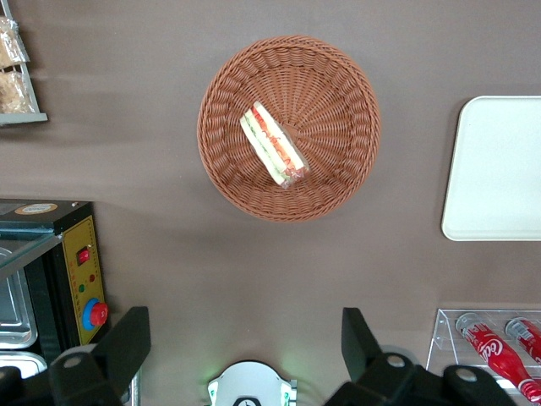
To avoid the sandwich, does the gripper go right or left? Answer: left
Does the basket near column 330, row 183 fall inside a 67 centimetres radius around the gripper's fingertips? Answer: Yes
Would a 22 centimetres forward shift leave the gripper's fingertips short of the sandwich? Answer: Yes
